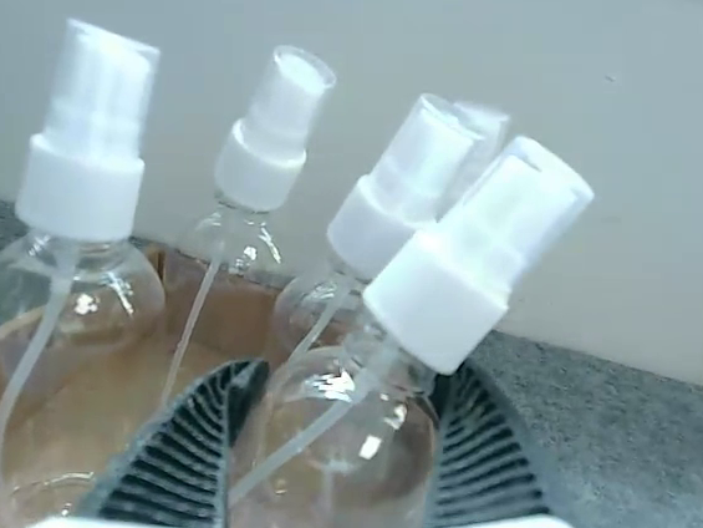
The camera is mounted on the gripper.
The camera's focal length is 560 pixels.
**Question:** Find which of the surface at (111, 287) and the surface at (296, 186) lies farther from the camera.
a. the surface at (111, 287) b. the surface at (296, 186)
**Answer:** b

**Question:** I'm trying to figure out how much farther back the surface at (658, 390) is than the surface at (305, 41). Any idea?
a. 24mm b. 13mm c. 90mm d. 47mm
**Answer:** d

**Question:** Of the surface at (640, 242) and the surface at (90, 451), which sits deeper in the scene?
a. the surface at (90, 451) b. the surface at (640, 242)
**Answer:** b

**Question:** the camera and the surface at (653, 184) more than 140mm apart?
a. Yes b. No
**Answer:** a

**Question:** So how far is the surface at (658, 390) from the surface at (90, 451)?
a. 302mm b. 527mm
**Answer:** a

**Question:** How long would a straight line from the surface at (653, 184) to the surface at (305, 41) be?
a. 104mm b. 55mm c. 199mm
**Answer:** c

